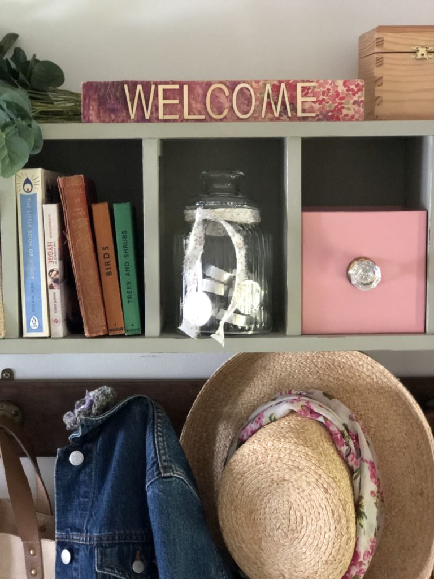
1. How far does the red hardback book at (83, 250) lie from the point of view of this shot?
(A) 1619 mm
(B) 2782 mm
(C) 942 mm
C
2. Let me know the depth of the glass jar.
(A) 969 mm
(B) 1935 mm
A
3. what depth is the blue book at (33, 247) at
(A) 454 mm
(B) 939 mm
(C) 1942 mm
B
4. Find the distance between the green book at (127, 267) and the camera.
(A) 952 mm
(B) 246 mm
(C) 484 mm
A
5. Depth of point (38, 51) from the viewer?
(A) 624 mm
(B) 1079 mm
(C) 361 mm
B
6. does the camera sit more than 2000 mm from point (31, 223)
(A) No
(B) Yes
A
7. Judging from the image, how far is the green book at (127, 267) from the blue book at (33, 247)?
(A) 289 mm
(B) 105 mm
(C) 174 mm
B
